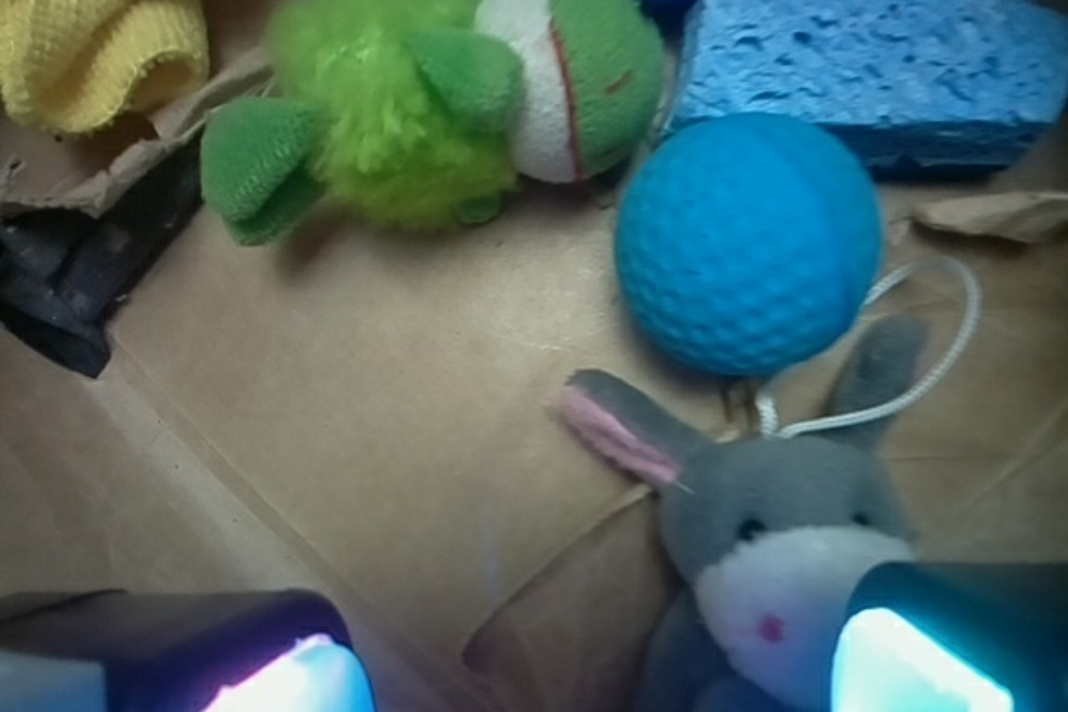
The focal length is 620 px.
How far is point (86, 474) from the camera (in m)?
0.117
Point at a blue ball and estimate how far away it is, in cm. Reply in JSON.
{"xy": [752, 220], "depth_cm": 7.8}
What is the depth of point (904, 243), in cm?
10.6
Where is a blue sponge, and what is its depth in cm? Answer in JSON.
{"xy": [929, 75], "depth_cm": 9.4}
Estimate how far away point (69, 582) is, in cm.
10.5
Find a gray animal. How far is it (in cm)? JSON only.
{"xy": [776, 524], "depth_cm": 8.8}
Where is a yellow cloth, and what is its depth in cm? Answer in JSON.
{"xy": [101, 30], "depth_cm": 9.8}
